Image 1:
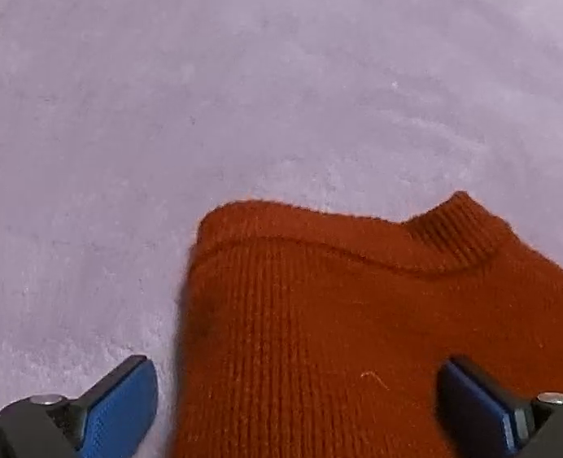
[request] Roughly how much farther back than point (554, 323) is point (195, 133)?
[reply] 4.6 cm
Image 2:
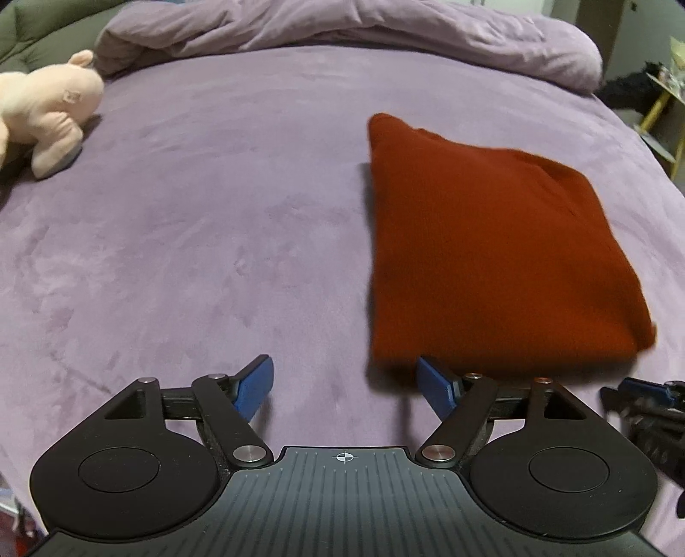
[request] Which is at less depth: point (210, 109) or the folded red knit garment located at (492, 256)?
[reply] the folded red knit garment located at (492, 256)
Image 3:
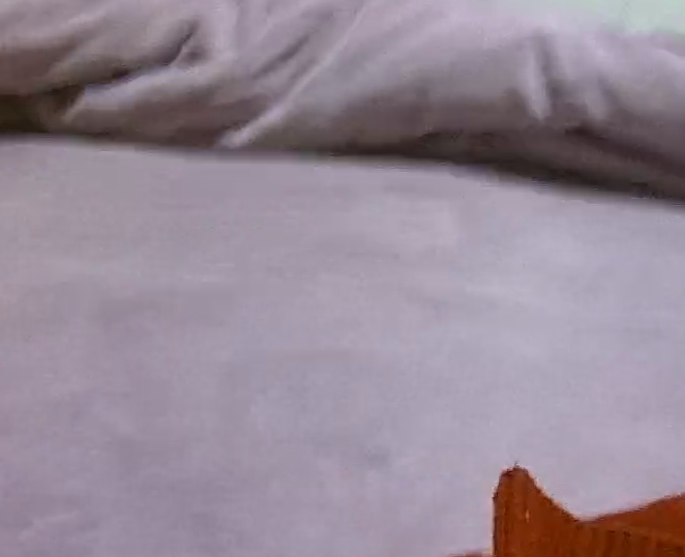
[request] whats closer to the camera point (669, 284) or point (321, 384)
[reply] point (321, 384)
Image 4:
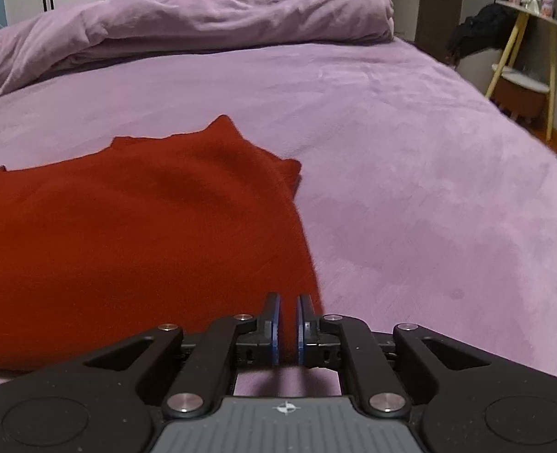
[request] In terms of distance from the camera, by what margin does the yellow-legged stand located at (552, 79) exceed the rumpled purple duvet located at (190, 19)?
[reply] 70.7 cm
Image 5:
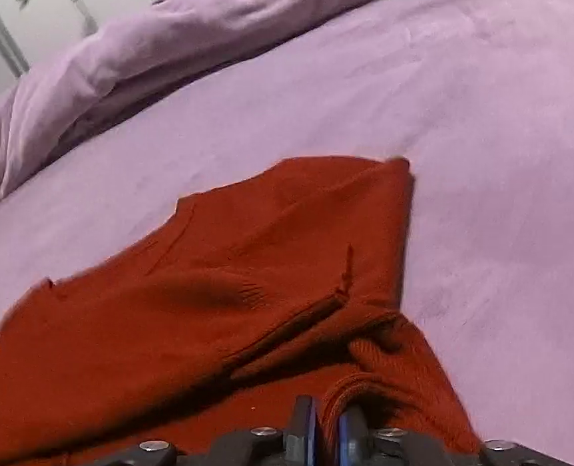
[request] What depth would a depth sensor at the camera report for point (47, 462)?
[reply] 25.8 cm
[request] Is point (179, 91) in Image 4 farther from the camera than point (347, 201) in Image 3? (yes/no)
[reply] no
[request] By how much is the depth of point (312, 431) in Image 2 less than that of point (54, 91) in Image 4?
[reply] 40.4 cm
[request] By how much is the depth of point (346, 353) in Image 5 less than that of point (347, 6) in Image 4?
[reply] 42.9 cm
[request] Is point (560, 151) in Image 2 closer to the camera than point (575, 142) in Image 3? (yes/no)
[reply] yes
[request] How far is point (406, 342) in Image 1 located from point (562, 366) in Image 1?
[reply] 5.1 cm
